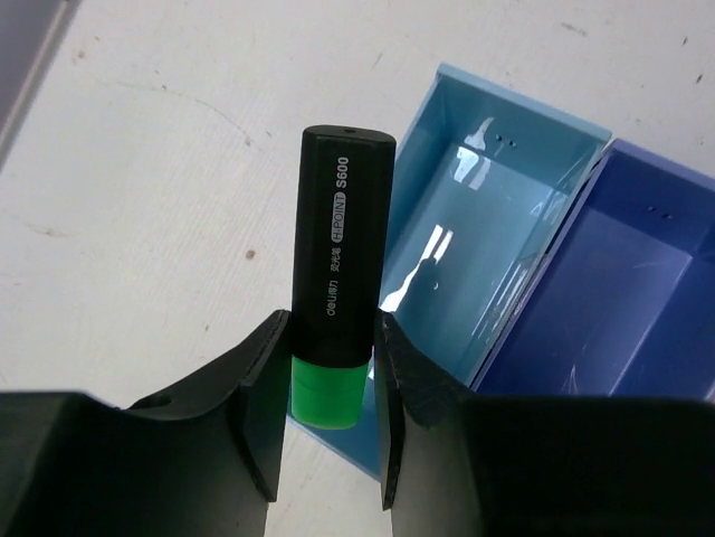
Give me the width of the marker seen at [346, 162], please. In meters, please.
about 0.027 meters
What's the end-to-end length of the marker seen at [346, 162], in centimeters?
about 9.8 centimeters
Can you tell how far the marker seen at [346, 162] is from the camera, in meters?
about 0.120 meters
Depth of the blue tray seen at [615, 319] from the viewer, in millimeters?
about 226 millimeters
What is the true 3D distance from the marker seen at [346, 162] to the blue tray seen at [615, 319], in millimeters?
about 182 millimeters
